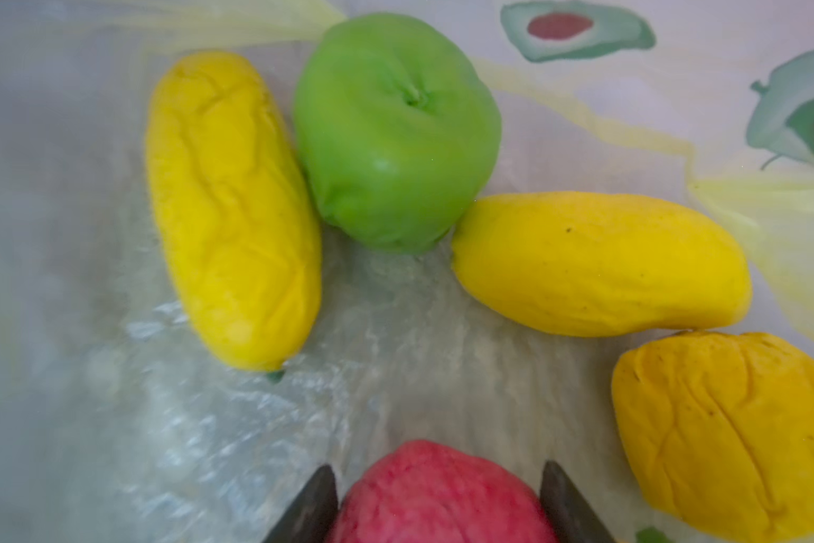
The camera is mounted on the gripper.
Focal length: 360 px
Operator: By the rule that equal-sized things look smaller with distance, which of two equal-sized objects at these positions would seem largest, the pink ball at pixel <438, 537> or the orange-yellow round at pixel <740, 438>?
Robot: the pink ball
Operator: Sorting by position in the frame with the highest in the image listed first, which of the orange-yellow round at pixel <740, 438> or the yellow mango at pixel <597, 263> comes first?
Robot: the yellow mango
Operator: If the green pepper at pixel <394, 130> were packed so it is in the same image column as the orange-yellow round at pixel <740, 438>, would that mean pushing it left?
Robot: no
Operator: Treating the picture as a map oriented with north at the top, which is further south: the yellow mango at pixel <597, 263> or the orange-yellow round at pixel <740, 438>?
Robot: the orange-yellow round
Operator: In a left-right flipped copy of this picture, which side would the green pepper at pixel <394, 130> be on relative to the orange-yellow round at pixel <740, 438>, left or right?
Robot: right
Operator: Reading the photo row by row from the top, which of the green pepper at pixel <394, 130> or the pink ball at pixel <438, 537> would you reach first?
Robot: the green pepper
